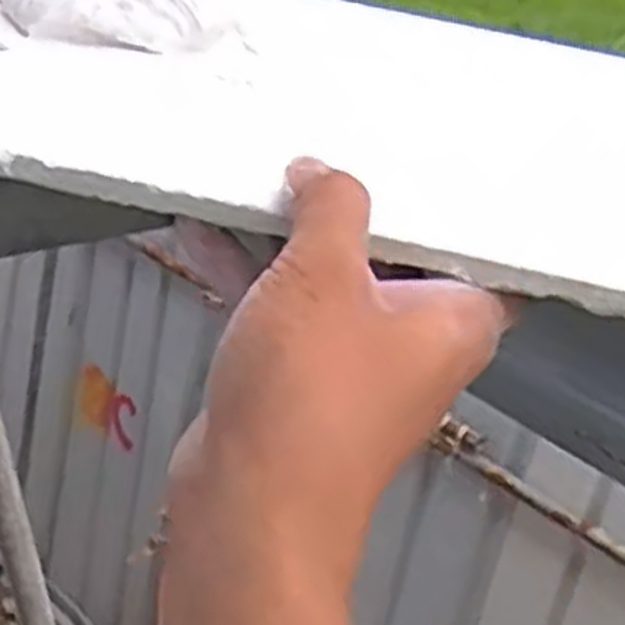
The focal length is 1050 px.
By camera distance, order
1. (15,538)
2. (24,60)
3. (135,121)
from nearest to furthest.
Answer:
(24,60)
(135,121)
(15,538)

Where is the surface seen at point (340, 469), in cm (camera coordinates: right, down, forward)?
(0.7, 3.8, 26.0)

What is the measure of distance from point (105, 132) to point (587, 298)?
253 millimetres

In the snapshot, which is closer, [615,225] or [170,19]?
[170,19]

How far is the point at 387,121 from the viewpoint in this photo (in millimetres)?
563

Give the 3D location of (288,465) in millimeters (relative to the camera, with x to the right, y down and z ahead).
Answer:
(-6, 37, 257)

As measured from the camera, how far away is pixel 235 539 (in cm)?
26.0

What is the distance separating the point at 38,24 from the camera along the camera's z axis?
435mm

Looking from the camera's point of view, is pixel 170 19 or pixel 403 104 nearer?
pixel 170 19

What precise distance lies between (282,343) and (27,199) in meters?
0.382

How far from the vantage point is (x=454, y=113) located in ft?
2.009

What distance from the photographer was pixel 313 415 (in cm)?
25.8

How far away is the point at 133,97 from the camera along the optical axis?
469 mm

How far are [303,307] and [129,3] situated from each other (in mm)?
242

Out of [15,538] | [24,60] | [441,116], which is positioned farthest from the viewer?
[15,538]

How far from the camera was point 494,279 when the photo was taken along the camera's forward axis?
0.313 m

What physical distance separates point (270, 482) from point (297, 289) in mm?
49

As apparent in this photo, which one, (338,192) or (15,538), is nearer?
(338,192)

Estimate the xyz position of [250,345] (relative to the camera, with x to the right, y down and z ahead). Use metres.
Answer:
(-0.016, 0.008, 0.266)

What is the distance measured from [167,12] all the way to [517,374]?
0.804 ft

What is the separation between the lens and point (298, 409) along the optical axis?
25.8cm

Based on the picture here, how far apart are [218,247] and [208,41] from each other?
186mm

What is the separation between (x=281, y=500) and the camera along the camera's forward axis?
25.7cm
